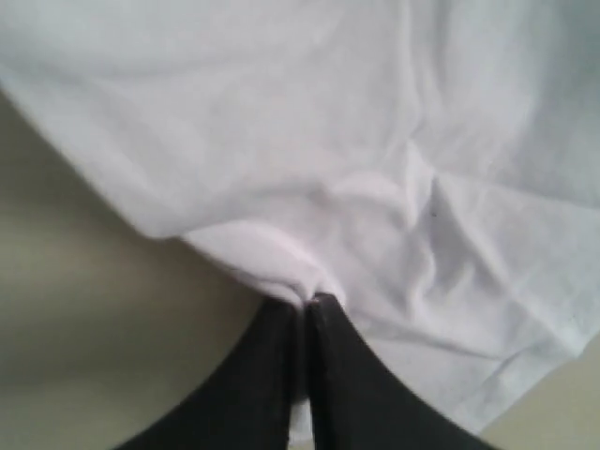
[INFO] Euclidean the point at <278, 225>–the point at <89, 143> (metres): 0.050
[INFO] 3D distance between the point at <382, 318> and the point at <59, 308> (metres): 0.089
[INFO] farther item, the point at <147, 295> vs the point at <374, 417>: point at <147, 295>
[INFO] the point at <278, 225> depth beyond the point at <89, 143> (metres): 0.022
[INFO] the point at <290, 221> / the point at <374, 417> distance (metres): 0.067
